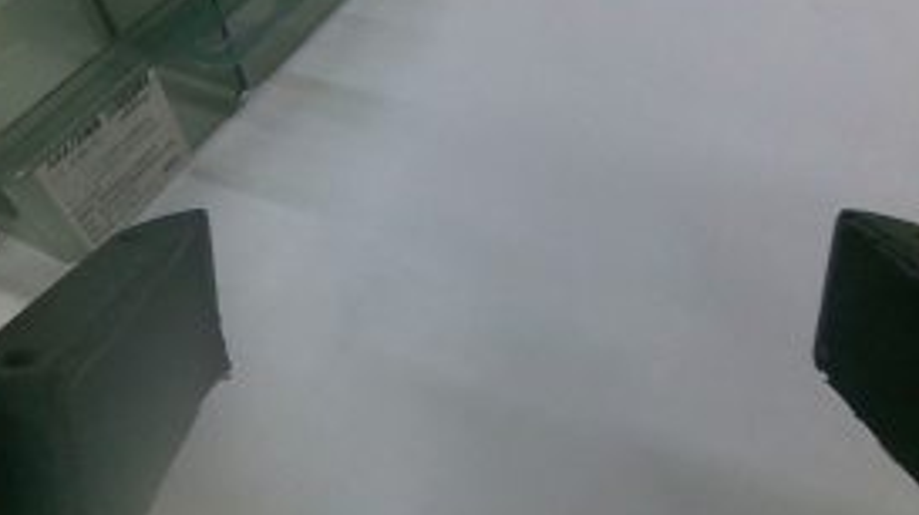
Q: For a two-finger grasp, how wide is the white label?
A: 0.033 meters
Q: What's the depth of the white label in this frame?
A: 0.163 meters
